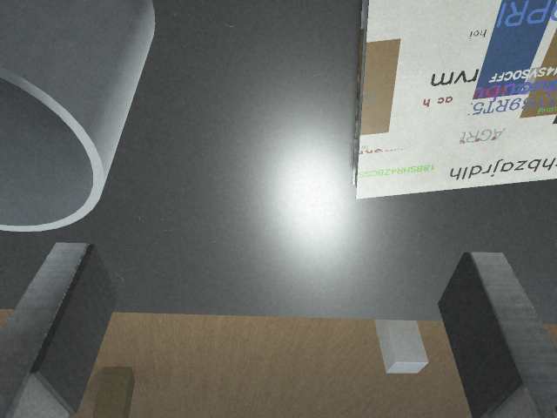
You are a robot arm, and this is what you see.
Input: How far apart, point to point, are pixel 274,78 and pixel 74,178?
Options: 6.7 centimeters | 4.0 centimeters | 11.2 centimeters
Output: 11.2 centimeters
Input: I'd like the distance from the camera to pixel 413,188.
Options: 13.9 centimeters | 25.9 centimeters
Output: 25.9 centimeters
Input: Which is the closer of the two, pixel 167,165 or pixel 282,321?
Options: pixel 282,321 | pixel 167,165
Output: pixel 167,165
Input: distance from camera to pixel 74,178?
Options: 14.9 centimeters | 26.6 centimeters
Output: 14.9 centimeters
